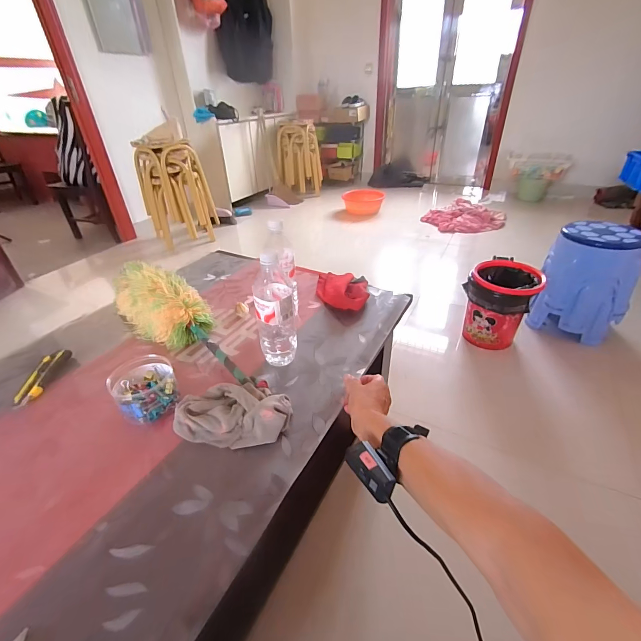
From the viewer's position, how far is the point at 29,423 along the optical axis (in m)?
0.559

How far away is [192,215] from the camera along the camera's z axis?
2.546m

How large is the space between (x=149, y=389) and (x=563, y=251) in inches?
64.32

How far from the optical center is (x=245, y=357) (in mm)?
702

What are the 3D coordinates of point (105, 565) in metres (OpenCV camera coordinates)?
(-0.248, 0.283, 0.389)

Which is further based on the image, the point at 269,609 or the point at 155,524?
the point at 269,609

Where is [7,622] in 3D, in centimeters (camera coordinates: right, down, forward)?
(-32.4, 31.3, 34.9)

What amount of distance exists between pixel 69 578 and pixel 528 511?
48.4cm

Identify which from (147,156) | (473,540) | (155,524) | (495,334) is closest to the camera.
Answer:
(473,540)

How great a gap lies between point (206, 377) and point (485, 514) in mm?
522

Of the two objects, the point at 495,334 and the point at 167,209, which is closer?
the point at 495,334

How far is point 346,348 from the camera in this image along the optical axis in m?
0.710

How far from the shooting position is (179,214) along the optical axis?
2.511 metres

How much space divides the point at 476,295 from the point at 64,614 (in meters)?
1.446

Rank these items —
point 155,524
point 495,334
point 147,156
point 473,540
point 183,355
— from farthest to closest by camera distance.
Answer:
point 147,156, point 495,334, point 183,355, point 155,524, point 473,540

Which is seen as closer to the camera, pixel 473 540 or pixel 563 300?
pixel 473 540

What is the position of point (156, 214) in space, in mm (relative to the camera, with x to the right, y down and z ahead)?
(-1204, -778, 2464)

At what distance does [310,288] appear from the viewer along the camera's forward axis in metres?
0.934

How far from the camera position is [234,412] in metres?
0.532

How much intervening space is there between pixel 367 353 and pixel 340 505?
425 millimetres

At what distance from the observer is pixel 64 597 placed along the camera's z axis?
14.31 inches

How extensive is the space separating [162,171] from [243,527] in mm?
2496

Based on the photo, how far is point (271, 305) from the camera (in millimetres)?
583
